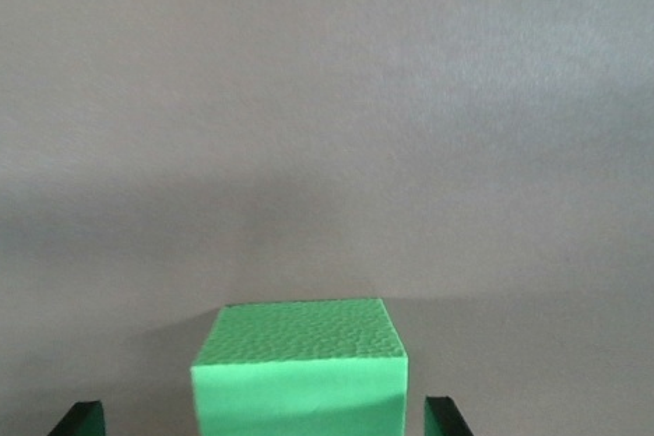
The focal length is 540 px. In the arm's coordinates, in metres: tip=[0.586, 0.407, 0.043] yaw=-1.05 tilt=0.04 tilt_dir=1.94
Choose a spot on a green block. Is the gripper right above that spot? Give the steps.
Green block: at (299, 383)
Spot straight below the gripper: (265, 408)
Error right in the picture: about 0.011 m
Error up in the picture: about 0.013 m
Picture right, in the arm's axes = (cos(yaw), sin(yaw)) = (cos(-1.05), sin(-1.05)) = (0.498, -0.867)
Picture up, in the arm's axes = (-sin(yaw), cos(yaw)) = (0.867, 0.498)
Move = error right * picture right + error up * picture up = 0.011 * (0.498, -0.867) + 0.013 * (0.867, 0.498) = (0.017, -0.003) m
Target = tip + move = (0.586, 0.407) + (0.017, -0.003) = (0.603, 0.404) m
Length of the move = sqrt(0.017^2 + (-0.003)^2) = 0.017 m
Lined up (within 0.02 m)? 0.017 < 0.02, so yes
